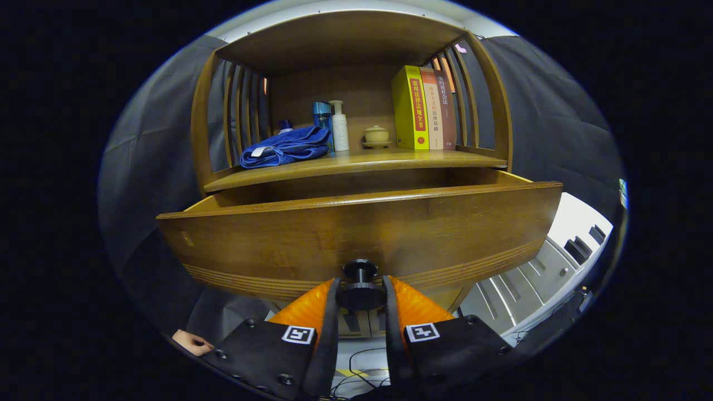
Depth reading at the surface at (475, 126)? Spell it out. thirty centimetres
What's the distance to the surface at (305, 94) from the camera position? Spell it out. forty-seven centimetres
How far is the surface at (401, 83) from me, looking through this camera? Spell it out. thirty-seven centimetres
